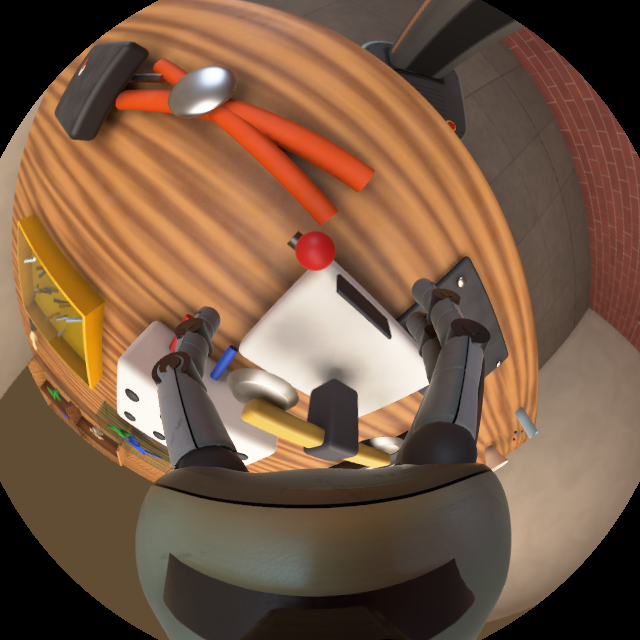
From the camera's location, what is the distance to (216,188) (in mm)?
207

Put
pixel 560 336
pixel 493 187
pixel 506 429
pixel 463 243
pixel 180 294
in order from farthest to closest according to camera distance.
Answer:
pixel 560 336
pixel 493 187
pixel 506 429
pixel 180 294
pixel 463 243

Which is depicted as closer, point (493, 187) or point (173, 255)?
point (173, 255)

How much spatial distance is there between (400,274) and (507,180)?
1.277 meters

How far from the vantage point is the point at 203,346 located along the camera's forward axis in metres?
0.097

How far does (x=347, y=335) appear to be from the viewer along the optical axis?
0.826 ft

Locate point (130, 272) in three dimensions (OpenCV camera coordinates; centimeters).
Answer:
(-30.8, -7.7, 25.0)

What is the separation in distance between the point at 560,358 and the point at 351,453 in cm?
304.9

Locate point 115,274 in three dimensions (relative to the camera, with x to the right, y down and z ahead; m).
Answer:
(-0.353, -0.079, 0.248)

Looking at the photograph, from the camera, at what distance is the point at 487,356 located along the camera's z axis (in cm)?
34.2

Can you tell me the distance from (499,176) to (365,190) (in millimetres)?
1232

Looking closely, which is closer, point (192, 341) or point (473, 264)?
point (192, 341)

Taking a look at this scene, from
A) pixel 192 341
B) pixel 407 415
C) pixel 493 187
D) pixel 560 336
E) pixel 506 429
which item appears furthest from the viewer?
pixel 560 336

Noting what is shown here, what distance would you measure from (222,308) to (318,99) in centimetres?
30.6

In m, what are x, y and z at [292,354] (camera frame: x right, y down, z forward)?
(-0.036, 0.045, 0.280)

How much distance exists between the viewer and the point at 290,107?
0.524ft

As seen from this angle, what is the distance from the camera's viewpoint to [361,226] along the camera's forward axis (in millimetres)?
240

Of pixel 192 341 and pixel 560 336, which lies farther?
pixel 560 336

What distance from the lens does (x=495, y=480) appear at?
0.023 m

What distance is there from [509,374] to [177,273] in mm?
755

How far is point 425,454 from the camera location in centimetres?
3.5

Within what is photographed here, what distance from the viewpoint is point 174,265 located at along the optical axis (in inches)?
9.95
